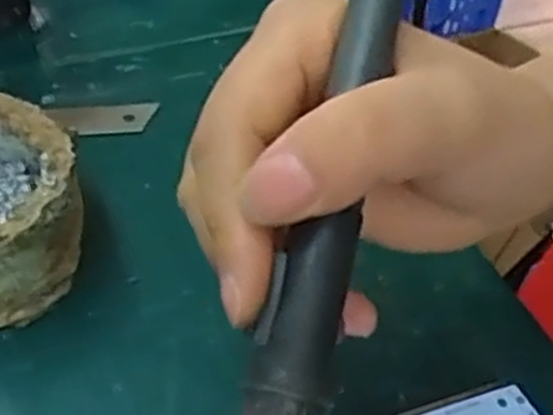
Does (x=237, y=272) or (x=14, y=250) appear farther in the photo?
(x=14, y=250)

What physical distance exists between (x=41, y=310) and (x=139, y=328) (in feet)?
0.11

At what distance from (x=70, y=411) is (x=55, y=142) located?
89mm

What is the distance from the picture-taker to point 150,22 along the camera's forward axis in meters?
0.40

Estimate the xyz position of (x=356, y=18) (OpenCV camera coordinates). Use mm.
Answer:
(18, -43, 191)

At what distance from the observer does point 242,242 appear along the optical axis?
16.9 centimetres

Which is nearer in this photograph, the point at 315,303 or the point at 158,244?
the point at 315,303

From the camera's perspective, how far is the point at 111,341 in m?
0.27

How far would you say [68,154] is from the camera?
0.27 m

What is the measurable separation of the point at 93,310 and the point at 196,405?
5.1 cm

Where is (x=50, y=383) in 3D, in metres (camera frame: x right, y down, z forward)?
(-0.070, 0.055, 0.251)

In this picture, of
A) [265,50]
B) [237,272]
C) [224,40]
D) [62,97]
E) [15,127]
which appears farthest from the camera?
[224,40]

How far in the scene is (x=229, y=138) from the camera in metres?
0.18

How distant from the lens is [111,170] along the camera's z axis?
32.7cm

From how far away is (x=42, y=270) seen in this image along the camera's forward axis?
0.875 ft

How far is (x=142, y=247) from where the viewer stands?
30.0cm

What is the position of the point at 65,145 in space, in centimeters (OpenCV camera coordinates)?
(-7.1, -2.1, 27.4)

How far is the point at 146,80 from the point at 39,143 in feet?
0.32

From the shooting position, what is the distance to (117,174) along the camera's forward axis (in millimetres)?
325

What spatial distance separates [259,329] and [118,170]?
170 mm

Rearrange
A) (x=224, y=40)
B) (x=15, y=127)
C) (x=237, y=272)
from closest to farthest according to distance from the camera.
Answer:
(x=237, y=272) → (x=15, y=127) → (x=224, y=40)

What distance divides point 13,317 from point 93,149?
9.2 cm

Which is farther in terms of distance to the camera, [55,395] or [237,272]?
[55,395]
